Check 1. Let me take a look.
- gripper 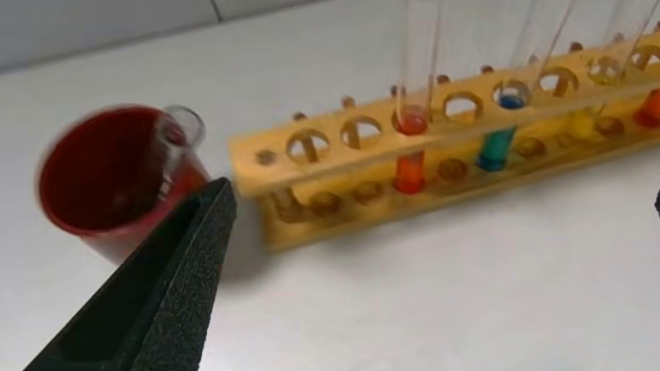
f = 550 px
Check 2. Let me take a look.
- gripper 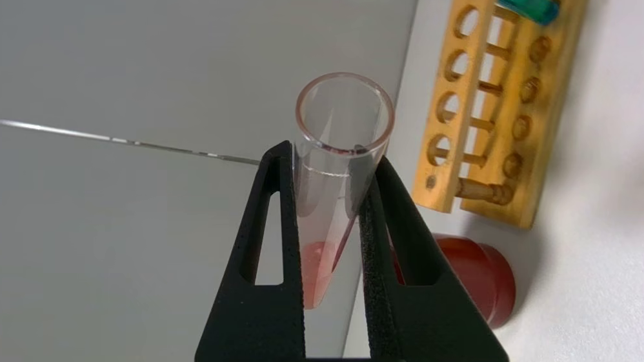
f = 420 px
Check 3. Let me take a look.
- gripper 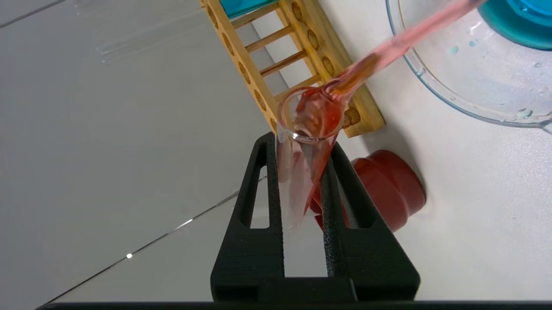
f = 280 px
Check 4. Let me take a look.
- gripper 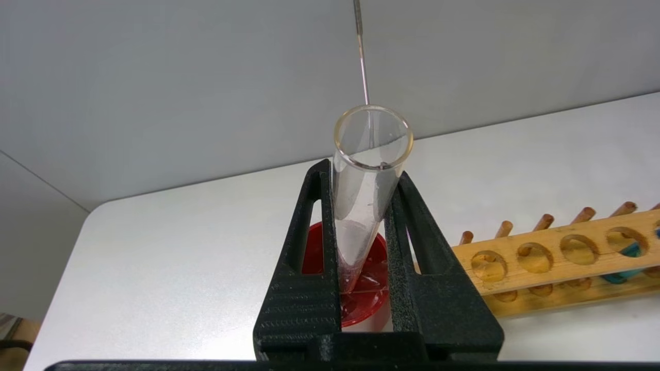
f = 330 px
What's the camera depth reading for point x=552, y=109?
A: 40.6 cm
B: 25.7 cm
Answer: A: 40.6 cm
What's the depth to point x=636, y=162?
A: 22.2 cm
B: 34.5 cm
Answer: B: 34.5 cm
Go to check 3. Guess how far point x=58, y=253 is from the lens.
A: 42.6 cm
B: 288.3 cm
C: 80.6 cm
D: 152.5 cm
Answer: A: 42.6 cm
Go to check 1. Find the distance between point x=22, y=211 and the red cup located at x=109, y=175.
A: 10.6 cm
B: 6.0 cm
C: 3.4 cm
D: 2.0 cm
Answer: A: 10.6 cm
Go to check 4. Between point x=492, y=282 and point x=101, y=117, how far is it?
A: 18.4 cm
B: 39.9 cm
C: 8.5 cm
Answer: B: 39.9 cm
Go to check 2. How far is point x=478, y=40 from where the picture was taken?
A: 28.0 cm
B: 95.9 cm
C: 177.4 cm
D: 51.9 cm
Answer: A: 28.0 cm
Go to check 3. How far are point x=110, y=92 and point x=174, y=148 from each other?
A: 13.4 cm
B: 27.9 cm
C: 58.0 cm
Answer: A: 13.4 cm
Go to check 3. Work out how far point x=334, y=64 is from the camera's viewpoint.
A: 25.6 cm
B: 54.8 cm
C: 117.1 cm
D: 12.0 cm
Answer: A: 25.6 cm
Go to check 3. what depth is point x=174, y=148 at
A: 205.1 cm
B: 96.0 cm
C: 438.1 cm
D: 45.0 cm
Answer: D: 45.0 cm
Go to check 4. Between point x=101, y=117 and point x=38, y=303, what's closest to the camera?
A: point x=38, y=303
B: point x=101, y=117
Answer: B: point x=101, y=117
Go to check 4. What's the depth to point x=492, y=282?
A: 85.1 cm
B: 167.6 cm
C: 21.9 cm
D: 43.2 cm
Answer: C: 21.9 cm
